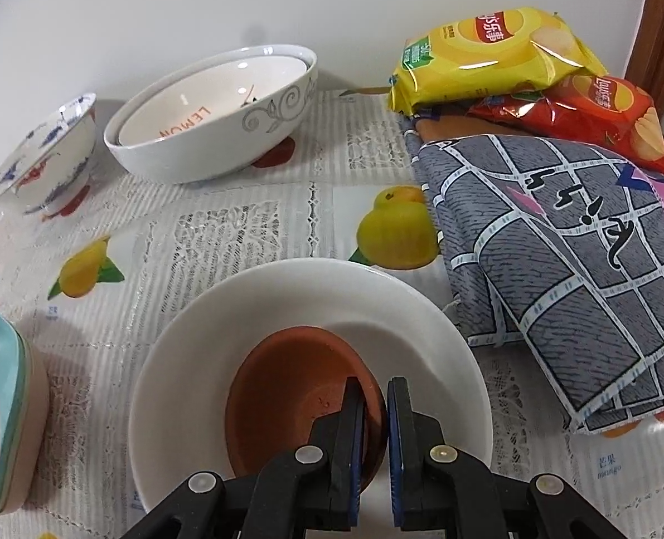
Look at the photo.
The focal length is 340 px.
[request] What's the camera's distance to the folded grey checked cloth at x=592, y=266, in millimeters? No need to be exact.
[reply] ~142 mm
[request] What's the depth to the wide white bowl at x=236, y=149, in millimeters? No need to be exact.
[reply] ~225 mm
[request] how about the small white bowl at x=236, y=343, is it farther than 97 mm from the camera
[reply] yes
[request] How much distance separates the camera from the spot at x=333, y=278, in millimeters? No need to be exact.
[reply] ~130 mm
